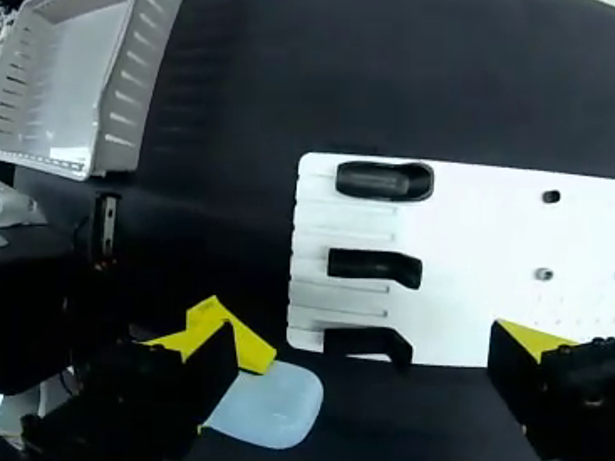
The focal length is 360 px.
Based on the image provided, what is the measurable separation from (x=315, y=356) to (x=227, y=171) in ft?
0.558

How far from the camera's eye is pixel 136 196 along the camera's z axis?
1.078 feet

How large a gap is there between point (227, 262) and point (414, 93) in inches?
8.15

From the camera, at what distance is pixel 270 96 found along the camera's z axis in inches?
11.25

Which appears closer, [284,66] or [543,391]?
[543,391]

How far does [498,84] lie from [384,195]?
0.132 m

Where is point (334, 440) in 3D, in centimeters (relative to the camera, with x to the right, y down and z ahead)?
(1.6, 18.7, 27.7)

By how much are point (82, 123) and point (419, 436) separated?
19.36 inches

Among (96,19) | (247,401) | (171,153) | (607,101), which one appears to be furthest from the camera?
(96,19)

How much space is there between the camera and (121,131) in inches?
11.68

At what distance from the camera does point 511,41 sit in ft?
0.745

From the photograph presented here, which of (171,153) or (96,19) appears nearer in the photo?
(171,153)

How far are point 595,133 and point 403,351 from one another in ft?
0.764

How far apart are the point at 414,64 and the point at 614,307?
265 mm

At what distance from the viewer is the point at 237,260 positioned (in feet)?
0.971

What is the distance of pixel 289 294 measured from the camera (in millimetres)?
280

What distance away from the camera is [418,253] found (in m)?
0.251

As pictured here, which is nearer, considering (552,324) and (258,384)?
(258,384)

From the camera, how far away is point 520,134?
0.753 ft

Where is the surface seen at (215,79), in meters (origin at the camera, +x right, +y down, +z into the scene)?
(-0.090, -0.136, 0.302)

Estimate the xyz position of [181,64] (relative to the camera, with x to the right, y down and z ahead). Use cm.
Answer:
(-13.3, -16.1, 31.4)

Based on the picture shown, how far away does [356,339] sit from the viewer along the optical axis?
0.246 metres

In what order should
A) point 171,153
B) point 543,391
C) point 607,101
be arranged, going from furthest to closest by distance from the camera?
point 171,153
point 607,101
point 543,391
